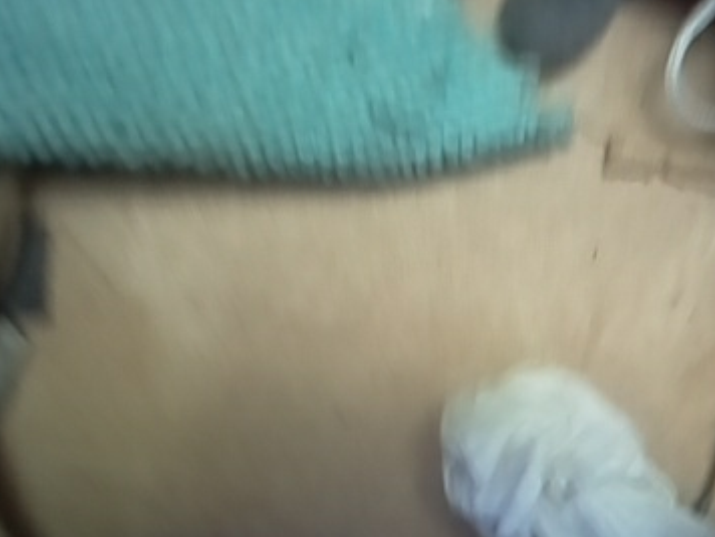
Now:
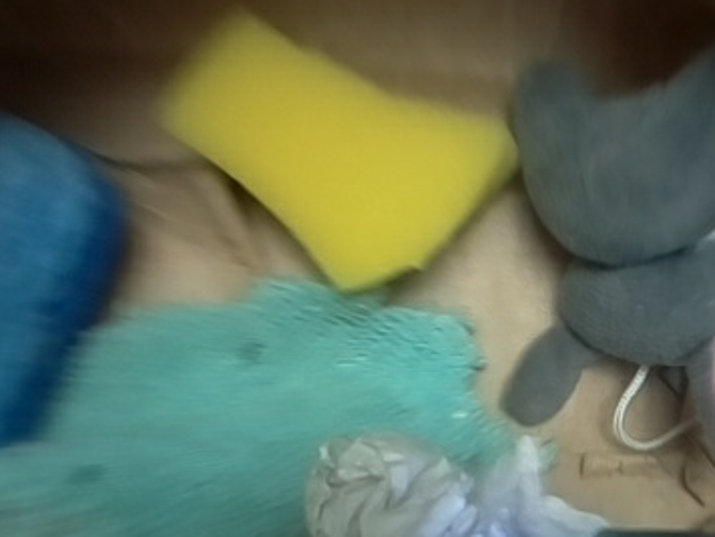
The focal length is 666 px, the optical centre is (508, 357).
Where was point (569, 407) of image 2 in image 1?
[595, 62]
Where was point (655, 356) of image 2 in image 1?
out of view
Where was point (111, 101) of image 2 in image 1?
out of view
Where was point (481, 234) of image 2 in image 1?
out of view
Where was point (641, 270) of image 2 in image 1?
out of view
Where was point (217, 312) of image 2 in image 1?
out of view
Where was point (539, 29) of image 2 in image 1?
out of view
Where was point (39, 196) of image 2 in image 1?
out of view
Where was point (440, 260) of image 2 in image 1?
out of view
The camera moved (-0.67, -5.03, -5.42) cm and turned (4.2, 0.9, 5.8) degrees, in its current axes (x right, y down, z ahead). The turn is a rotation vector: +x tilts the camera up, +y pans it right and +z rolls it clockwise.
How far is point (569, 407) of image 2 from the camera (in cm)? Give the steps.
In image 1: (595, 62)
Lens distortion: small
With the camera's turn undone = (595, 62) rotated by (-4.2, -0.9, -5.8) degrees = (555, 113)
Shift in y = 113 - 407 = -294 px
Pixels from centre = 113 - 357 = -244 px
Depth = (focal length * move down - pixels from centre * move ahead) / shift = (666 * (-5.03) - (-244) * (-5.42)) / (-294) = (-3349.98 - 1322.48) / (-294) = -4672.46 / (-294) = 15.9 cm
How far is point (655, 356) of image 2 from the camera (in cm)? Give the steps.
In image 1: out of view, so can't triangulate
Depth by eye ≈ 13.6 cm
